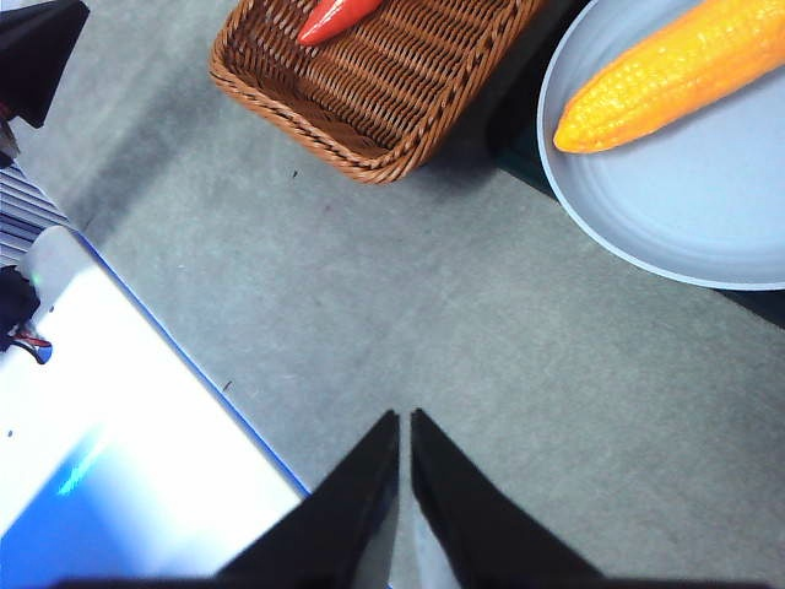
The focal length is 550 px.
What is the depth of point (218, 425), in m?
0.370
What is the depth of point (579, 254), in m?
0.309
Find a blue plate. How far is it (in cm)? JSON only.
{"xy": [687, 209], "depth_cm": 28.5}
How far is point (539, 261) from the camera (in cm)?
31.7
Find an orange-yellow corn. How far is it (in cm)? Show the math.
Pixel: (675, 76)
Edge pixels: (649, 36), (691, 112)
Apparent span = sqrt((691 - 649)^2 + (112 - 36)^2) = 87 px
True span: about 4.3 cm
Depth = focal length * true span / apparent span = 550 * 4.3 / 87 = 27.2 cm
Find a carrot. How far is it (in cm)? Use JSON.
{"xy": [337, 19], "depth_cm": 40.6}
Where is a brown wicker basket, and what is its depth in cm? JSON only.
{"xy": [382, 92], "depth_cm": 39.1}
